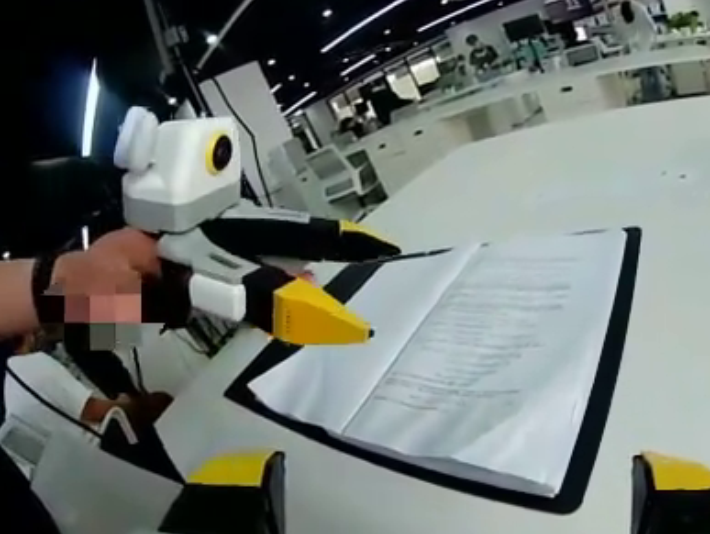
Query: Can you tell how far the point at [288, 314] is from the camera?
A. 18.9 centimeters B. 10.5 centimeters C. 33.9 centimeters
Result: A. 18.9 centimeters
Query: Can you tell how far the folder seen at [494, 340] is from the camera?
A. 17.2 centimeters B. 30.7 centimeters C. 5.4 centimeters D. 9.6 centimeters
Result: B. 30.7 centimeters
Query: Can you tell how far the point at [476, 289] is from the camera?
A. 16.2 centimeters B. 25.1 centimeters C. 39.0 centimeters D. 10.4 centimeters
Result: C. 39.0 centimeters
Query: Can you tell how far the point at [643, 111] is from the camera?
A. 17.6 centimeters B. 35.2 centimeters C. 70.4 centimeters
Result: C. 70.4 centimeters
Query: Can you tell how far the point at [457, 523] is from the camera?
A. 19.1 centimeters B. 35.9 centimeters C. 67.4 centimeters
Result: A. 19.1 centimeters
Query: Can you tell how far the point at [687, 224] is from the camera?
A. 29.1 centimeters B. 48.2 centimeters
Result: A. 29.1 centimeters
